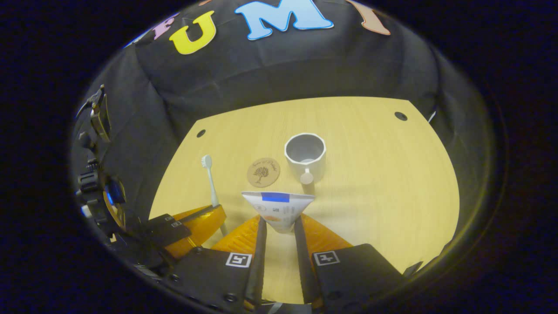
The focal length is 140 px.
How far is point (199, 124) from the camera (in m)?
0.70
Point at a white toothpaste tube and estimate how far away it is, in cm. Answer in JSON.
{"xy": [280, 206], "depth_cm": 11.3}
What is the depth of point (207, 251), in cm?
6.6
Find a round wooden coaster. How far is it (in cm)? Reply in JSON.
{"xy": [264, 169], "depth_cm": 38.7}
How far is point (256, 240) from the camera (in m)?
0.09
